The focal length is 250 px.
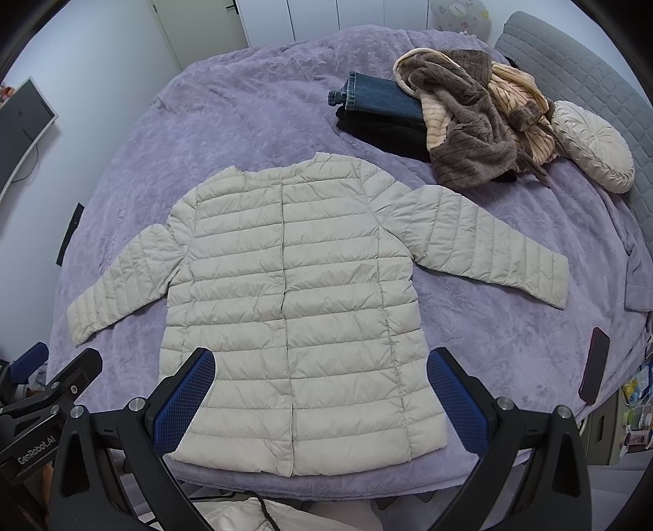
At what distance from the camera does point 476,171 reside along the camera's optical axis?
34.9 centimetres

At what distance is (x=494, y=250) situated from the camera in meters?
0.348

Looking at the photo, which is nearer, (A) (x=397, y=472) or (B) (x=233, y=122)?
(A) (x=397, y=472)

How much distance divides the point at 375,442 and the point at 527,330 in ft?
1.026

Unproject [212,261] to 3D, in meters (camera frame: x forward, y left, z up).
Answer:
(0.388, 0.179, 0.028)

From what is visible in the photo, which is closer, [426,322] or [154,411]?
[154,411]

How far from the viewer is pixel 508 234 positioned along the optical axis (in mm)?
352

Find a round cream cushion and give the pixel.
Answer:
(592,143)

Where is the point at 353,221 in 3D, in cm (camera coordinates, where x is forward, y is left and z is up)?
(38.0, -5.0, 8.7)

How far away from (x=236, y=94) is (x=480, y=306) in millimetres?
898

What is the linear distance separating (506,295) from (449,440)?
251 mm

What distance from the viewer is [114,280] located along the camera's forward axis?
0.412 m

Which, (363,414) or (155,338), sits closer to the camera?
(363,414)

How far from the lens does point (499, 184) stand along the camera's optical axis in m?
0.399

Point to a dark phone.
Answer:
(594,364)

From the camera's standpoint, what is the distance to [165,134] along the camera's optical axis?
64.4 centimetres

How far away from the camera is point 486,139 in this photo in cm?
31.1

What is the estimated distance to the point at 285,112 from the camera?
1.903ft

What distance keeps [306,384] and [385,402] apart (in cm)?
9.4
